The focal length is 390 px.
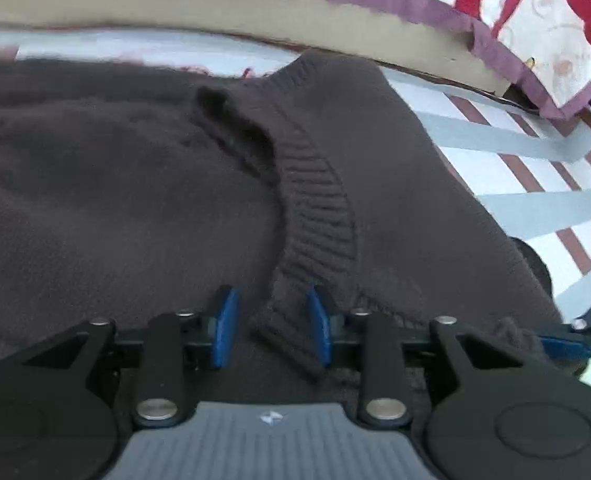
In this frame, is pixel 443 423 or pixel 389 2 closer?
pixel 443 423

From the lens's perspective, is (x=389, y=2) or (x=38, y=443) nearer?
(x=38, y=443)

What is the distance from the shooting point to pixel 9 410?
0.165ft

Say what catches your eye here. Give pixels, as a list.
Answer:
- dark brown knit sweater (81, 196)

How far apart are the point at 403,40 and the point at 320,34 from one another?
0.434ft

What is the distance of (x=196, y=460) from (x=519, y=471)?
0.165 ft

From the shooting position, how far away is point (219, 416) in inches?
2.44

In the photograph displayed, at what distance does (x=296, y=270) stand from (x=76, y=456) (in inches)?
4.99

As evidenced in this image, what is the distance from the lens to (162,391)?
2.62 inches

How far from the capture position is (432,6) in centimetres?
43.1

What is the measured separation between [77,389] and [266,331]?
0.319 feet

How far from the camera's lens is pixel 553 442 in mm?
49

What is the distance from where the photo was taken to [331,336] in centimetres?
10.8

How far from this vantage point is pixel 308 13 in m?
0.40

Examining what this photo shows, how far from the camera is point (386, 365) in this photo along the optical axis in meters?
0.08

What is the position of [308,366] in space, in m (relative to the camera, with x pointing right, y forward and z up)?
(0.006, 0.152, -0.051)

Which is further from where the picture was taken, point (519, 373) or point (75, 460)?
point (519, 373)

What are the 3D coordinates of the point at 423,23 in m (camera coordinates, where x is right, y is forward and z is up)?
(0.179, 0.451, 0.290)
